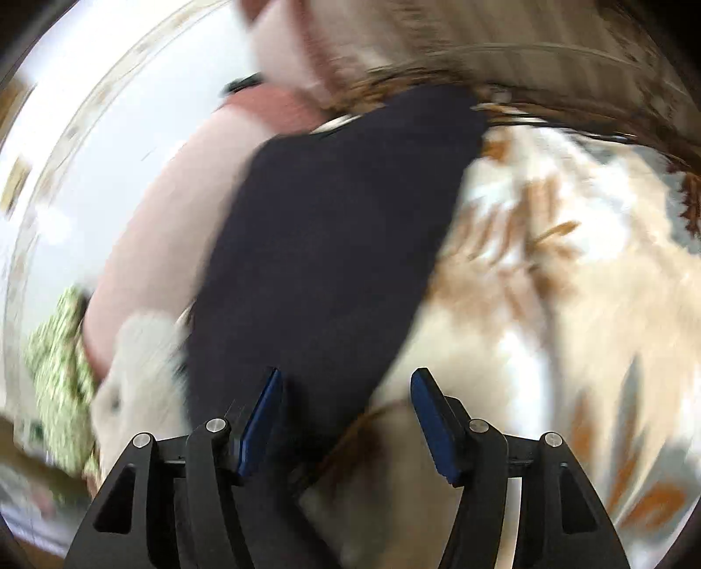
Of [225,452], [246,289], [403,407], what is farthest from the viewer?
[246,289]

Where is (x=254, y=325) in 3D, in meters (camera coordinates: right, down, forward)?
(-0.057, 0.015, 0.160)

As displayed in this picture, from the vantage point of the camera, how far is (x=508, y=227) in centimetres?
15.5

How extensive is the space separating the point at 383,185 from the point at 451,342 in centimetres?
10.7

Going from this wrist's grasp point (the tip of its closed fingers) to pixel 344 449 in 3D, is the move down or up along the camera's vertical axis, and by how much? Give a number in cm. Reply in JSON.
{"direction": "down", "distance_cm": 5.3}

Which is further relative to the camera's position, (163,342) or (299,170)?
(163,342)

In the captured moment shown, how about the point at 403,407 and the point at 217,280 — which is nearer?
the point at 403,407

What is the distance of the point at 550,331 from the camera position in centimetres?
11.1

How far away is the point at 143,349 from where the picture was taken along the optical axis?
279mm

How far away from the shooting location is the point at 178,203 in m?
0.408

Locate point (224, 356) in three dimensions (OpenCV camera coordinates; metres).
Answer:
(-0.080, 0.037, 0.163)

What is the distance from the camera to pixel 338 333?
0.156m

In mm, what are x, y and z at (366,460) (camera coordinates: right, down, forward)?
(12, 91, 136)

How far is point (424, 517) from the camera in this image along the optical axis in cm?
10.2

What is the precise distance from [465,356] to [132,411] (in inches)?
14.91

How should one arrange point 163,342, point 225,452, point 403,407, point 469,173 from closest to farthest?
point 225,452 → point 403,407 → point 469,173 → point 163,342

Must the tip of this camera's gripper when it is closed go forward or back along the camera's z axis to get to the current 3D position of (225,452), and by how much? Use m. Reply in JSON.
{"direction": "back", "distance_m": 0.064}

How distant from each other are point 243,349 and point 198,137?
507mm

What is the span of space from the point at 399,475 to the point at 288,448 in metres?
0.068

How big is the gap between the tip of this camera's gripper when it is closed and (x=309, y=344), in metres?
0.036

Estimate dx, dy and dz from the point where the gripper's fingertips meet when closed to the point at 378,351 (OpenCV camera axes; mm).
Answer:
(18, -7, 27)

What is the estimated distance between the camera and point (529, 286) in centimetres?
13.0

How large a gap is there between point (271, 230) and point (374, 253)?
67mm

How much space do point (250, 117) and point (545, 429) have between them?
23.11 inches

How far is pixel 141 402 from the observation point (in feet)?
0.801

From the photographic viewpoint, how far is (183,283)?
44.9cm

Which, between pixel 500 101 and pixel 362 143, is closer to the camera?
pixel 362 143
